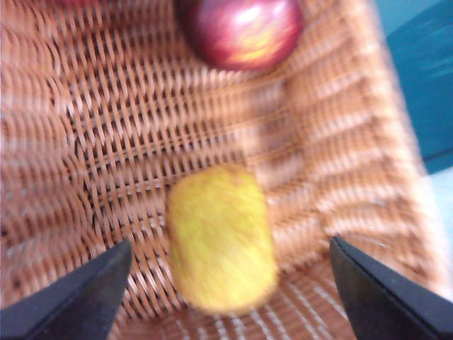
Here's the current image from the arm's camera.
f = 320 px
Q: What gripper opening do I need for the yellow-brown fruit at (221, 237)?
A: 4.8 centimeters
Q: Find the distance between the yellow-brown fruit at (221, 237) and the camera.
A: 14.1 centimeters
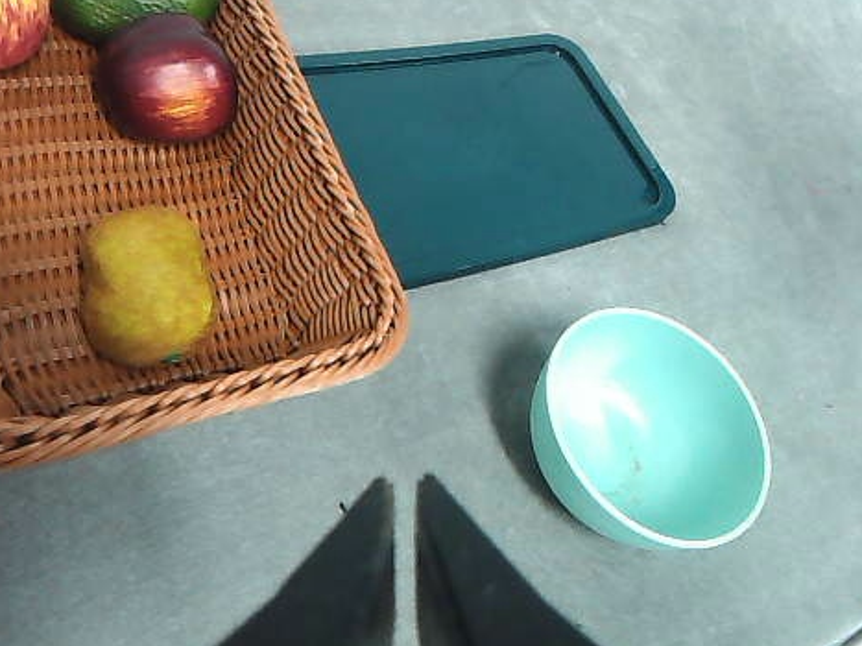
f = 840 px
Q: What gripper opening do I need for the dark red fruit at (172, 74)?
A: 6.8 centimeters
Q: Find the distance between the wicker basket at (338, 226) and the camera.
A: 38.5 centimeters
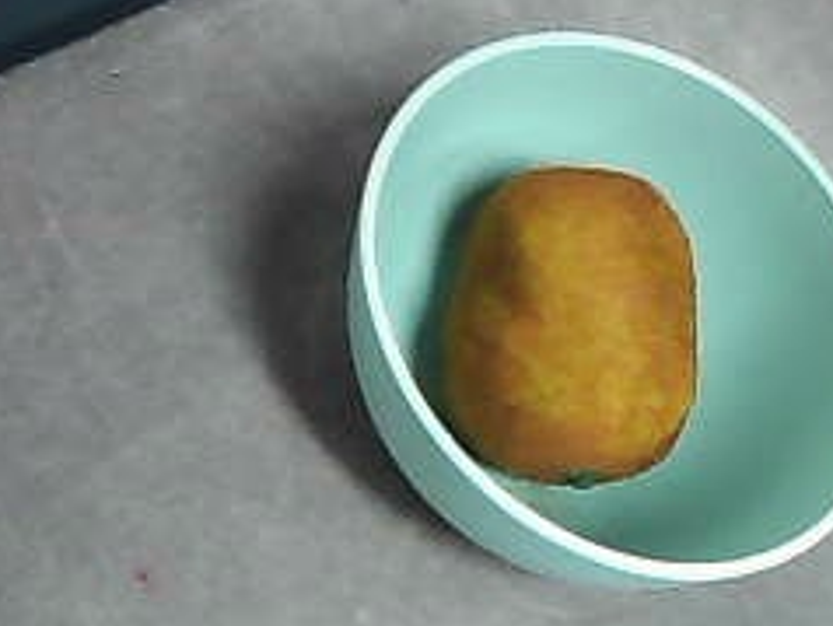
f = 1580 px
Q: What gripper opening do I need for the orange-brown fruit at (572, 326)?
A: 5.3 centimeters
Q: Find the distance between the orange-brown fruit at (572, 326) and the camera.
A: 32.2 centimeters
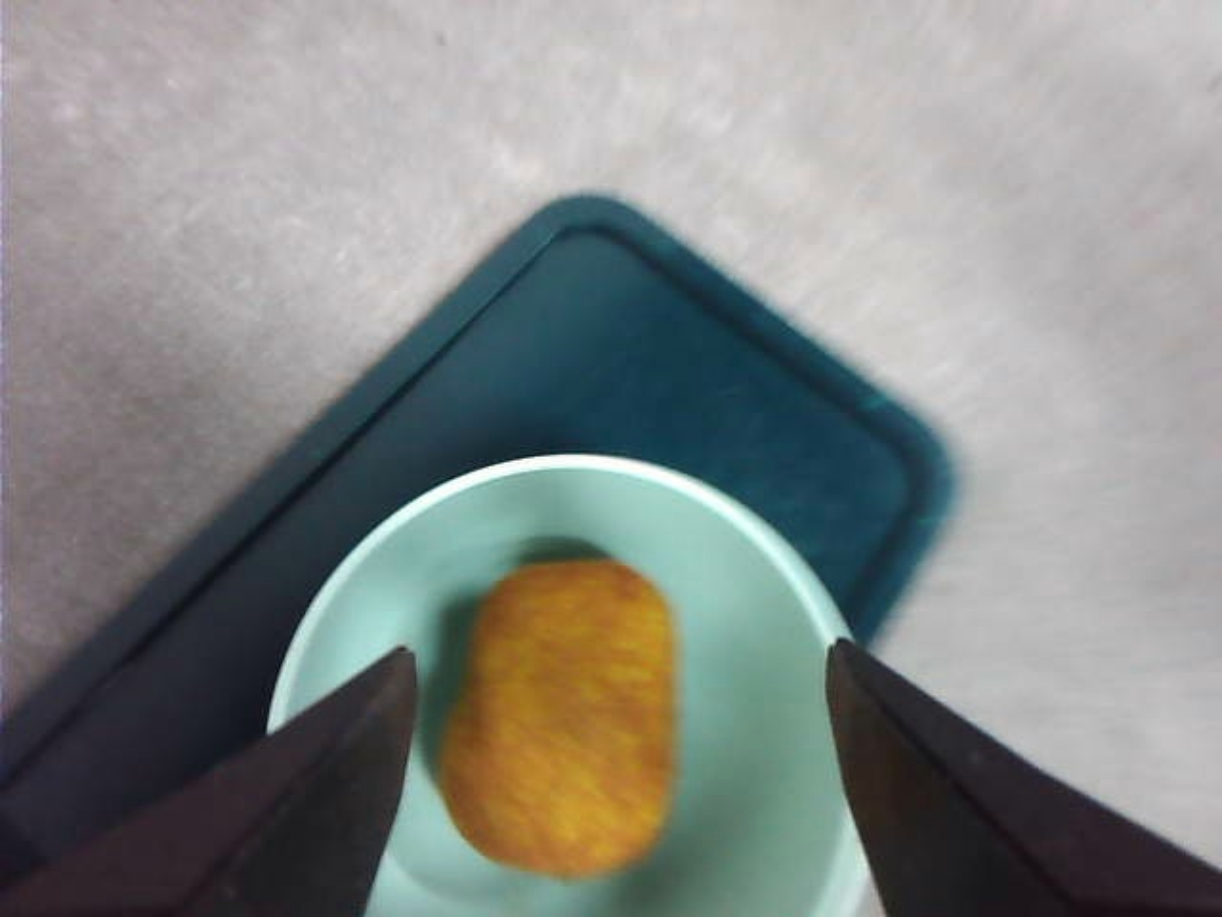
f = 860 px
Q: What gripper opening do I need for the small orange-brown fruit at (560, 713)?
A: 5.3 centimeters
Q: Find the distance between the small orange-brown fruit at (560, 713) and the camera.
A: 18.9 centimeters
